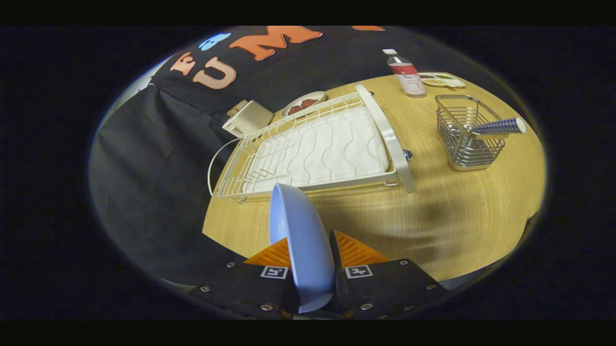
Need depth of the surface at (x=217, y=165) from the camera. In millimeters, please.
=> Around 909 mm
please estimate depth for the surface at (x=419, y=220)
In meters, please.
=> Around 0.164 m
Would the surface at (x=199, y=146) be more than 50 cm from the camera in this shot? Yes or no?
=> Yes
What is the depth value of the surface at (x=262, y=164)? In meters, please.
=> Around 0.443 m
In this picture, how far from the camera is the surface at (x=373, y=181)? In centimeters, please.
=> Around 18.5 cm
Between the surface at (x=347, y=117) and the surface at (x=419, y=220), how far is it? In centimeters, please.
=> Around 28.4 cm
